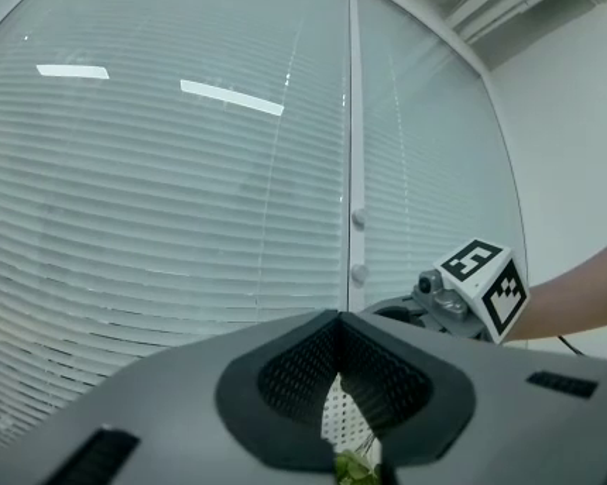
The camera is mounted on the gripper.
What's the range from the camera to the point at (205, 105)? Answer: 13.4 inches
Could you check which is nearer to the camera, the point at (467, 76) or the point at (308, 113)? Answer: The point at (308, 113)
Out of the point at (494, 92) and the point at (290, 51), which is closer in? Answer: The point at (290, 51)
distance from camera to the point at (288, 254)? Answer: 14.7 inches
distance camera the point at (257, 196) Answer: 14.3 inches
